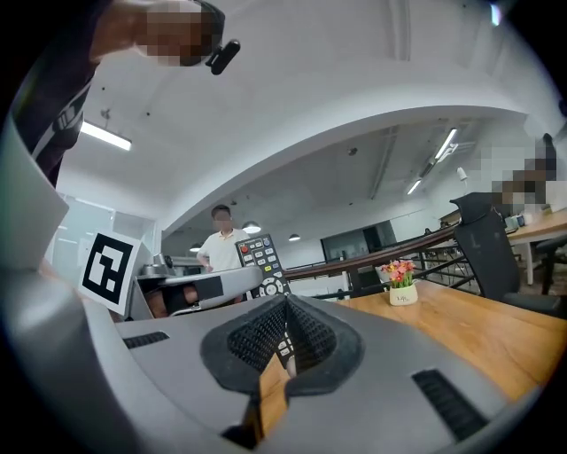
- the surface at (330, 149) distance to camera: 2.691 meters
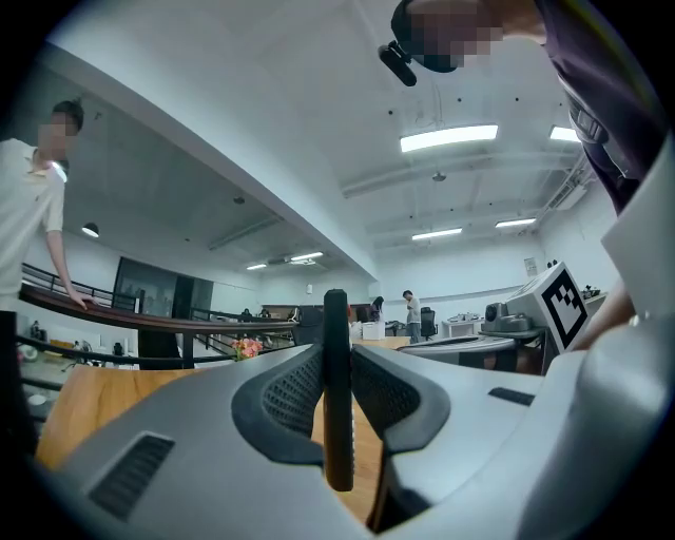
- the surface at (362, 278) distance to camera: 5.482 meters
